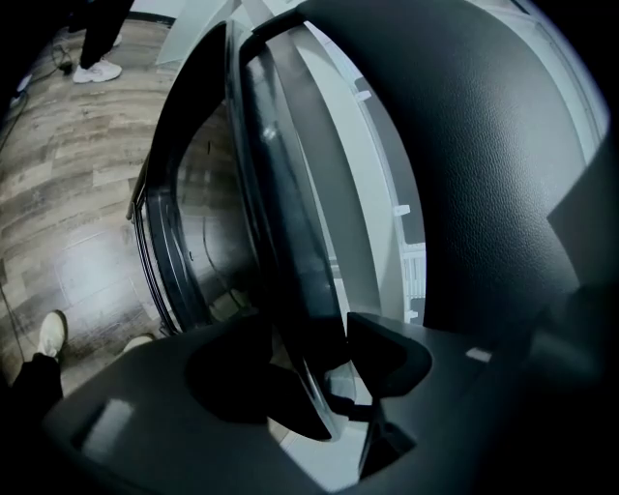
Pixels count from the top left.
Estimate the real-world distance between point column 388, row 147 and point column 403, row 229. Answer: Approximately 0.356 m.
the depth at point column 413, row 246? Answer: Approximately 0.580 m.
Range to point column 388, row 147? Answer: Approximately 0.488 m.
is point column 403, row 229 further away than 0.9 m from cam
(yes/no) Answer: No.
